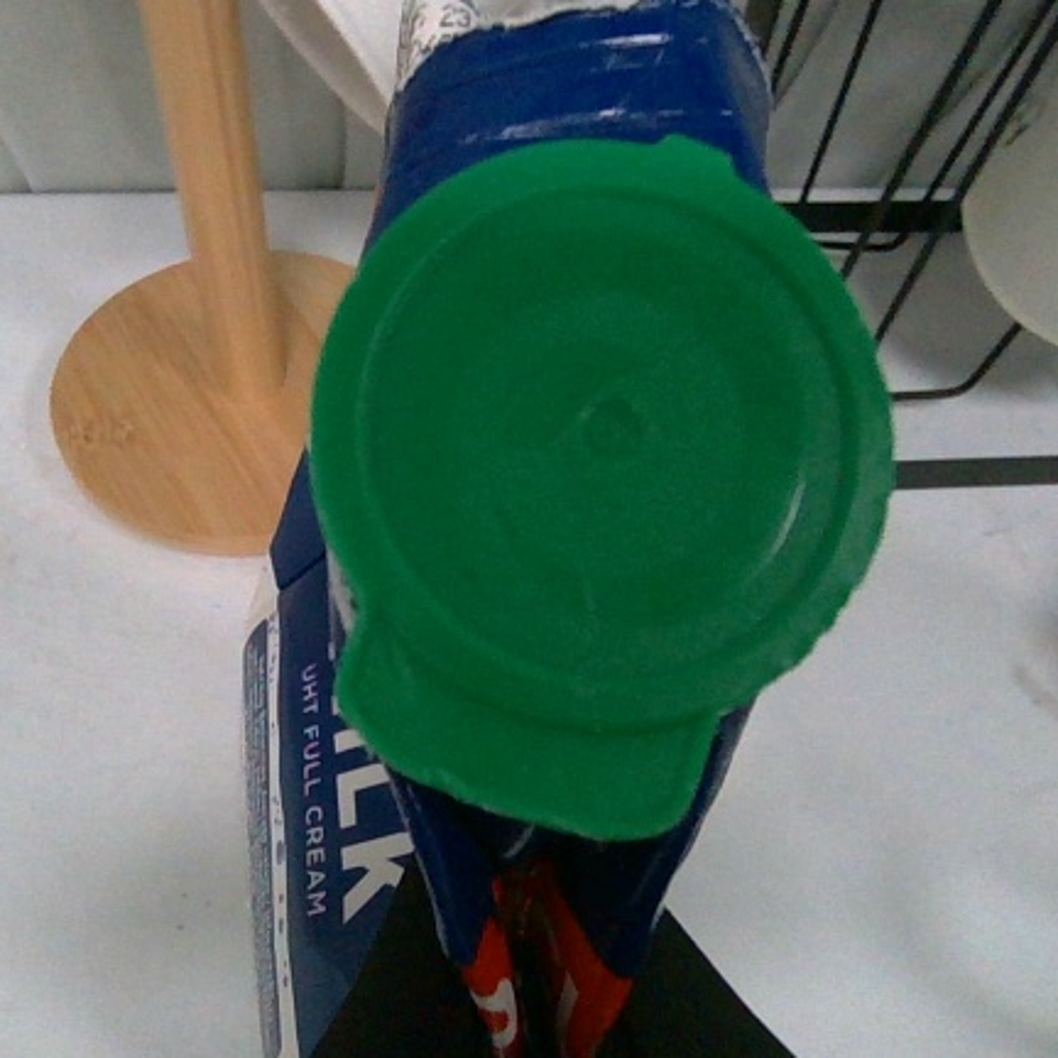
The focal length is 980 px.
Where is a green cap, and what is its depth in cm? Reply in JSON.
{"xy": [601, 427], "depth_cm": 5.9}
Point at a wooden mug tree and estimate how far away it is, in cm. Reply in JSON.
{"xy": [182, 385], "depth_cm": 30.4}
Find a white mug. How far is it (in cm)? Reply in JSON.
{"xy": [334, 1], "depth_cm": 19.5}
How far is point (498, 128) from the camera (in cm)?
6.2
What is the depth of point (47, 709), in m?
0.258
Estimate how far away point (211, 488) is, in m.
0.283
